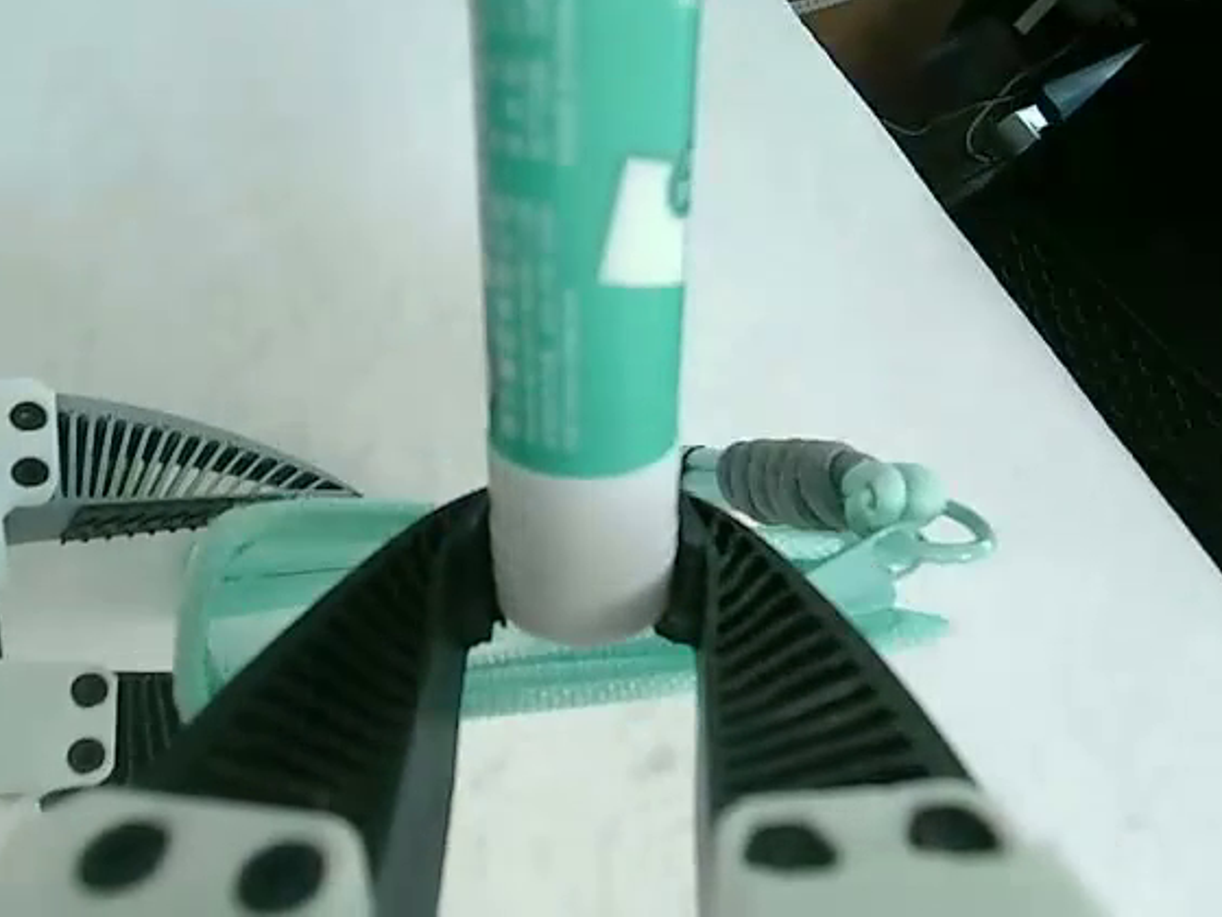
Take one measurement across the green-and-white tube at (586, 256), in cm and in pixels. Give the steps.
Actual size: about 2.1 cm
Edges: (485, 256), (681, 256)
Size in the image = 681 - 485 = 196 px
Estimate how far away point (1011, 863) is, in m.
0.07
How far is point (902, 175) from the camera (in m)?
0.50
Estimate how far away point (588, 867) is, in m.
0.32
